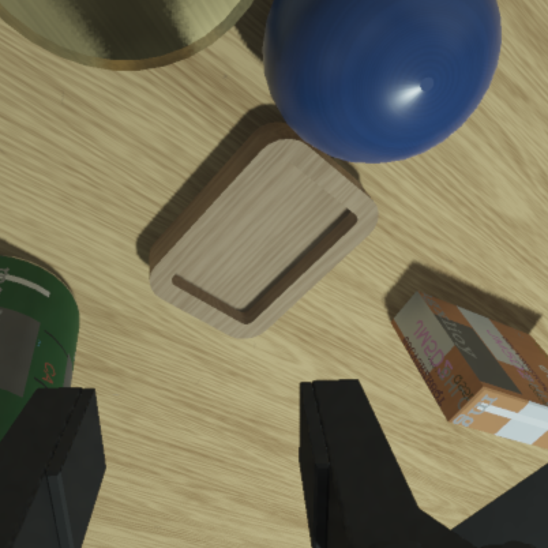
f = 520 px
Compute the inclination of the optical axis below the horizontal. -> 50 degrees.
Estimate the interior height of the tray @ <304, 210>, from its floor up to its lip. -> 0.8cm.
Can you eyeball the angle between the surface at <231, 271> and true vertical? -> 90 degrees.
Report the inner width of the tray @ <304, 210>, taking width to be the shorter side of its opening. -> 4.3cm.
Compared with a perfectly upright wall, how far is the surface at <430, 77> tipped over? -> 84 degrees.
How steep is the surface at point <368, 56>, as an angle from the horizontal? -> 25 degrees.
